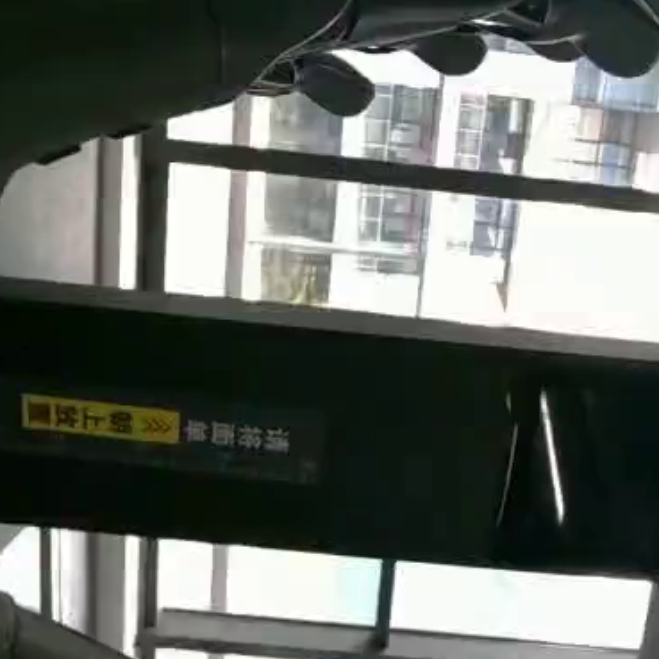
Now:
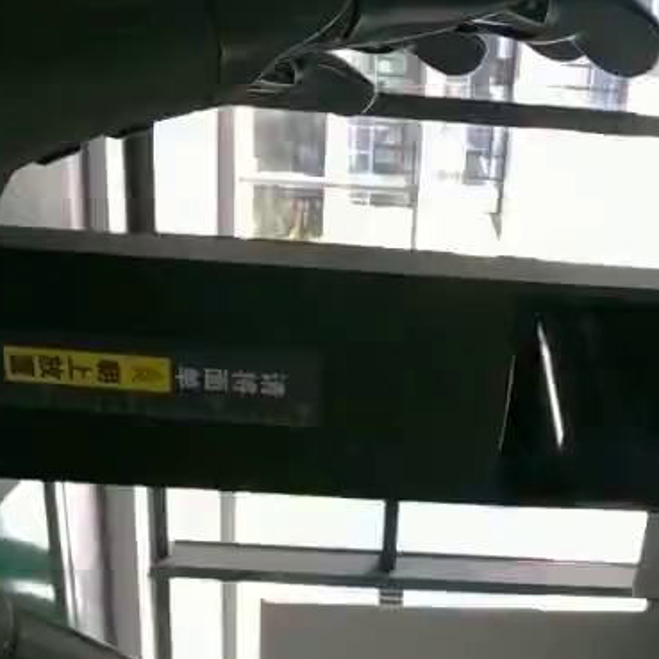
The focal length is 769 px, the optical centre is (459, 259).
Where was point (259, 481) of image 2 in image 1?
[262, 536]
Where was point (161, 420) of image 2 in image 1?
[169, 471]
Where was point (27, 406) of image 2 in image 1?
[43, 453]
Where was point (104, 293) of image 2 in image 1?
[122, 347]
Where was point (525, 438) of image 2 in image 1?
[523, 503]
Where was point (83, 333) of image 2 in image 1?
[97, 384]
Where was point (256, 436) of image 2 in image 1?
[258, 491]
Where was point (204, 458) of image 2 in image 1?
[209, 511]
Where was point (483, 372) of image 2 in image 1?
[480, 435]
